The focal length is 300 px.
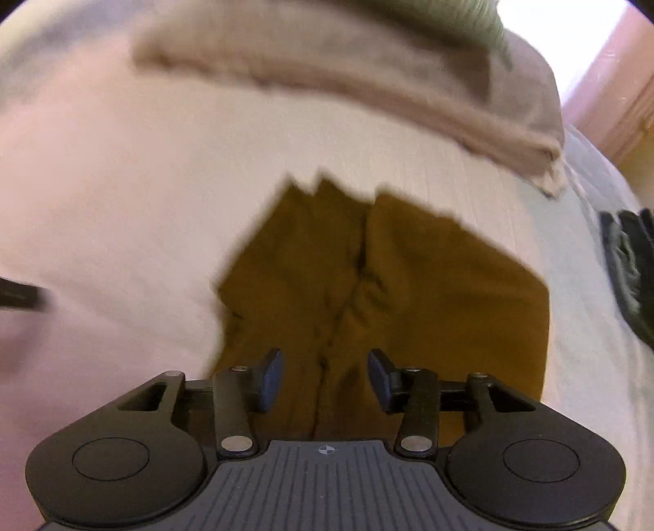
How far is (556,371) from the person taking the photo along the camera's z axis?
22.5 centimetres

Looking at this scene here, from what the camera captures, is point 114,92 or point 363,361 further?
point 114,92

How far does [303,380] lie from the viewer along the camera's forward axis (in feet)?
0.603

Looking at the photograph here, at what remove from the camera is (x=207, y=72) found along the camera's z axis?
0.374 m

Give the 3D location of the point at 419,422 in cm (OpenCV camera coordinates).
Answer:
(2.4, 3.4, 6.4)

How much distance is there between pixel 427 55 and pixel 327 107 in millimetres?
176

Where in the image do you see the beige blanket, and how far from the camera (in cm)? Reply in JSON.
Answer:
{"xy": [368, 82], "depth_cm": 35.9}

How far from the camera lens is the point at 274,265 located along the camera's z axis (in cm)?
21.8

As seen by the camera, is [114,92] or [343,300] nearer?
[343,300]

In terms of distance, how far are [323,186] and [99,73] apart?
52.1cm

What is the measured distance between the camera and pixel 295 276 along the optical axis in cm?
21.7

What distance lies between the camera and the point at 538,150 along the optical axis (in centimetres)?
35.7

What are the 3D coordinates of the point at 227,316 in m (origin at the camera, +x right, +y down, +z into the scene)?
(-0.062, 0.025, 0.199)

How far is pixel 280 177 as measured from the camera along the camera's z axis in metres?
0.280

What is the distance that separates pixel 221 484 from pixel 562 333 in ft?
1.172

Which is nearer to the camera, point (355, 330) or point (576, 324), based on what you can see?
point (355, 330)

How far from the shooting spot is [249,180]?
0.889 ft

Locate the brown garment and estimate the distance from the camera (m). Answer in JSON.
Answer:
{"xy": [408, 286], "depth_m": 0.230}

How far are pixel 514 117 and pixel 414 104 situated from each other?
0.164 m
